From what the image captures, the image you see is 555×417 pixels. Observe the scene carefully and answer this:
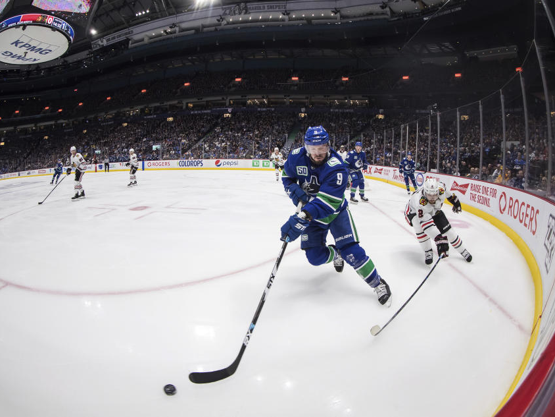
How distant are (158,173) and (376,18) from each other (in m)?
21.4

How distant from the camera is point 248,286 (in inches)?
128

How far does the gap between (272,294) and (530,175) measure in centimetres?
446

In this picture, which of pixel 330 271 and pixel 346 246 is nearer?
pixel 346 246

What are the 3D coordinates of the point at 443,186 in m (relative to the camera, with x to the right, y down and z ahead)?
(2.24, -0.29, 3.90)

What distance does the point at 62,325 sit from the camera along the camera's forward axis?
8.56 ft

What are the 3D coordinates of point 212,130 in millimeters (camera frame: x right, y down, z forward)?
(-6898, -8308, 31929)

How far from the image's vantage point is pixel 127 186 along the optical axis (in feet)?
40.8

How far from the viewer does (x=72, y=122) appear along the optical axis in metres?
41.6

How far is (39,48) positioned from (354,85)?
81.3 ft

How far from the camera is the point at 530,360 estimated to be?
1.70 metres

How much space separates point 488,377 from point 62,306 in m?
3.57

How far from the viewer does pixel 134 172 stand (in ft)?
41.3

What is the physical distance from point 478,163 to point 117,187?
12.7m

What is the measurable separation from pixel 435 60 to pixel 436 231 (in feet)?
101

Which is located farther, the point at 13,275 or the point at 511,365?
the point at 13,275

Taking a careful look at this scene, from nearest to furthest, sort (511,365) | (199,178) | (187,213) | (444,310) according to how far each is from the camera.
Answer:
(511,365), (444,310), (187,213), (199,178)

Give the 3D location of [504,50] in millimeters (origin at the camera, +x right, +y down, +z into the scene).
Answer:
(19180, -13317, 24268)

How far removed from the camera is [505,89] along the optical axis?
6416 mm

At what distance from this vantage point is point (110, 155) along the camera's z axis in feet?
101

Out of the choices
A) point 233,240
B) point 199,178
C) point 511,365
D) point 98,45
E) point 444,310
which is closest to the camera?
point 511,365

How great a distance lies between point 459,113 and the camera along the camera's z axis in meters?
8.34

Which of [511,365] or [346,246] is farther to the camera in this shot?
[346,246]
